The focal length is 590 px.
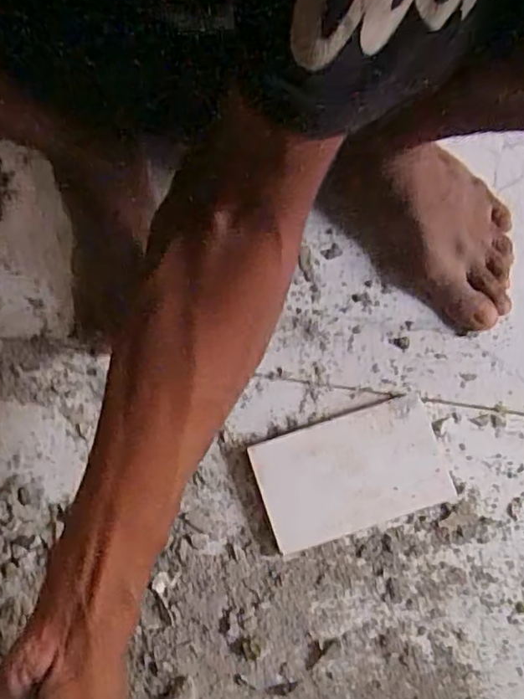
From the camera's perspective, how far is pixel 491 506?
0.44m

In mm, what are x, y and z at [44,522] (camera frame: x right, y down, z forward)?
(-167, 133, 442)

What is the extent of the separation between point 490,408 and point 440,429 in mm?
45

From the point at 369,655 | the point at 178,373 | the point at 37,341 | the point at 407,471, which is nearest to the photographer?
the point at 178,373

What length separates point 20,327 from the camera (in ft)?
1.68

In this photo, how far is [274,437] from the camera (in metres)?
0.46

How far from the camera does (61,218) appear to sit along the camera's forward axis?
1.792 ft

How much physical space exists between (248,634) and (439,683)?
5.79 inches

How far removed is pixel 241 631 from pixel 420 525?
0.526 feet

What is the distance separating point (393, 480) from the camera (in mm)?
442

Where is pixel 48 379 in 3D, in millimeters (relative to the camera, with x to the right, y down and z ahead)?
(-174, 27, 493)

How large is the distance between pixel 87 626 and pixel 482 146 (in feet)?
1.68

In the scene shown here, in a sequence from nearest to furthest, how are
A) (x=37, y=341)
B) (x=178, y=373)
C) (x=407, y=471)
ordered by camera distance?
(x=178, y=373), (x=407, y=471), (x=37, y=341)

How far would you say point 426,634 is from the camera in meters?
0.41

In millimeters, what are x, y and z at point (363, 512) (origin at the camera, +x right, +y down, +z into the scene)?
(78, 123, 430)

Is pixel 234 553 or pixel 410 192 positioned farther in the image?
pixel 410 192

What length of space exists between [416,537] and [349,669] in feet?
0.37

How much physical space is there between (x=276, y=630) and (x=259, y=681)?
38 mm

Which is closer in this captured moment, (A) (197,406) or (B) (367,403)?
(A) (197,406)

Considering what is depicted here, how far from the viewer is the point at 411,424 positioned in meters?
0.46

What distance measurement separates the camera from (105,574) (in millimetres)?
297

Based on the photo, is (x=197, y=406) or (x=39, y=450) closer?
(x=197, y=406)

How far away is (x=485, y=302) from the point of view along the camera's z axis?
1.618 feet
